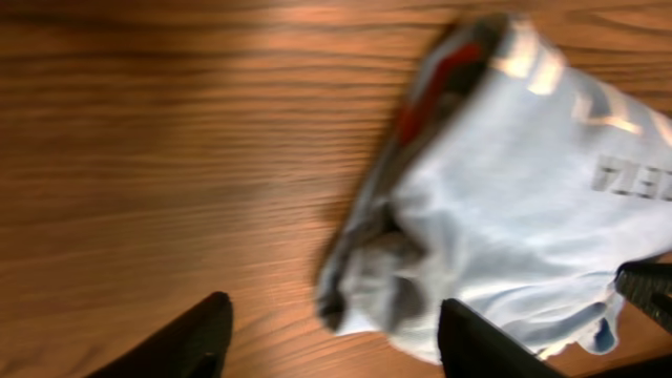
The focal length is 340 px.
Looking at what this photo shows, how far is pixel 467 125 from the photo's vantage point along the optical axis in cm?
13.8

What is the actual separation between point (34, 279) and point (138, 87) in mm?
109

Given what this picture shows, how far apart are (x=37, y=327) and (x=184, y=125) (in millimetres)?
137

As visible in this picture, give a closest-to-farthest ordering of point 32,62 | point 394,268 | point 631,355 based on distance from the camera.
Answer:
point 32,62 → point 394,268 → point 631,355

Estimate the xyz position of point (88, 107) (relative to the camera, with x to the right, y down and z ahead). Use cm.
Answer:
(-9.3, -3.1, 12.6)

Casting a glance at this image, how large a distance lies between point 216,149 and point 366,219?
3.27 inches

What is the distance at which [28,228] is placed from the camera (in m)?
0.145

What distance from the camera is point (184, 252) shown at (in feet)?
0.558

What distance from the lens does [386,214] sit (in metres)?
0.173

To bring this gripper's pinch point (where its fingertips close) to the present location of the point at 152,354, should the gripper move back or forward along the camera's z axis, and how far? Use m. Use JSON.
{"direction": "back", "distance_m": 0.035}

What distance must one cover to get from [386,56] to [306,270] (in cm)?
12.2

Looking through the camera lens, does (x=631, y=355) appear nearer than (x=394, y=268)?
No

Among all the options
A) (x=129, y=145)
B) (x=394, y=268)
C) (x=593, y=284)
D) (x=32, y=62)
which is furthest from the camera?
(x=593, y=284)

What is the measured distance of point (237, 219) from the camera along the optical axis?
0.168 meters

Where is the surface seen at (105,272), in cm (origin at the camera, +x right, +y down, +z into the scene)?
(-11.3, 4.0, 16.5)

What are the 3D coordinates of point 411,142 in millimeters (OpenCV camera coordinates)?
(33, -22, 155)

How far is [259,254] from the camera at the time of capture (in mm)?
182

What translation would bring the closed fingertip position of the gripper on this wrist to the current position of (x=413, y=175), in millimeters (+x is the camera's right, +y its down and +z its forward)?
(34, -40, 54)

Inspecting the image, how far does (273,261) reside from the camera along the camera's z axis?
0.187 m

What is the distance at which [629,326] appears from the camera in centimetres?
34.1

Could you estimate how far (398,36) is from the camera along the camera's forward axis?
140 millimetres

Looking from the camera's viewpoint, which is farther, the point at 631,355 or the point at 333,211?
the point at 631,355

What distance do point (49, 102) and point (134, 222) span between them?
0.190 ft

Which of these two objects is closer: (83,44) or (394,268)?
(83,44)

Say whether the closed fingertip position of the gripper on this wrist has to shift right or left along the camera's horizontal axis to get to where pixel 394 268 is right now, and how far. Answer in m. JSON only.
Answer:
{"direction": "right", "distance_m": 0.029}

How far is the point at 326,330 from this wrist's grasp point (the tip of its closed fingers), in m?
0.147

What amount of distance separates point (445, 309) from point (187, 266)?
13.6 cm
